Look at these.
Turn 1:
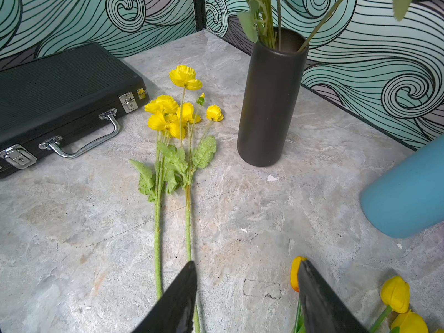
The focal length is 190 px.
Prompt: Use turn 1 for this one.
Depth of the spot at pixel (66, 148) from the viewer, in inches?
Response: 16.1

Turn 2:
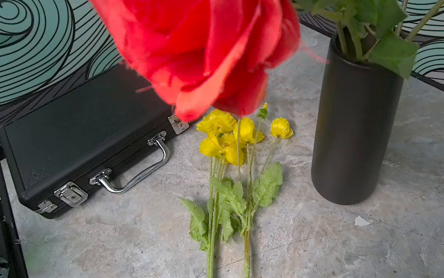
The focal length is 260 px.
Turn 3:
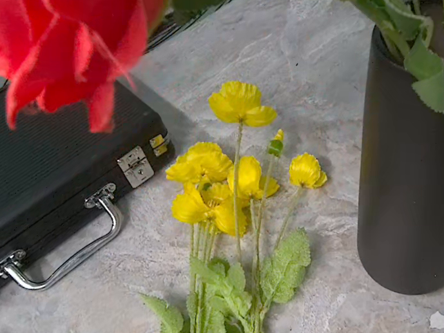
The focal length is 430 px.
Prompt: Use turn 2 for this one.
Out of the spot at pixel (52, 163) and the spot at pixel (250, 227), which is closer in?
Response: spot at pixel (250, 227)

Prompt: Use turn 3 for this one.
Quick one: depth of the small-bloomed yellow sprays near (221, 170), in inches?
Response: 19.6

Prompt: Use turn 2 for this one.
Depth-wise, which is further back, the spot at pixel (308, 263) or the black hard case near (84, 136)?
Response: black hard case near (84, 136)

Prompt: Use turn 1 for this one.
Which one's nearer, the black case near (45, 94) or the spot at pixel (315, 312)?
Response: spot at pixel (315, 312)

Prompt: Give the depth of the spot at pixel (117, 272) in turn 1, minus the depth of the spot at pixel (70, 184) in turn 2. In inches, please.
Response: -5.8

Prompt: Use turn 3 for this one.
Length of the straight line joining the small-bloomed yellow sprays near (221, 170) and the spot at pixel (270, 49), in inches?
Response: 9.4

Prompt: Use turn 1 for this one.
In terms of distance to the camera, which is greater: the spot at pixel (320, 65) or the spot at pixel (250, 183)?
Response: spot at pixel (320, 65)

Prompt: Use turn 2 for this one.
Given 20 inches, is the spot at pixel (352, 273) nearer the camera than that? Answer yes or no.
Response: Yes

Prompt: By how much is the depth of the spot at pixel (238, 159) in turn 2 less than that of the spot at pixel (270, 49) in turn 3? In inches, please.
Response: 9.0

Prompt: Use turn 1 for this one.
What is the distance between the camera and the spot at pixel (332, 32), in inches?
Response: 17.8

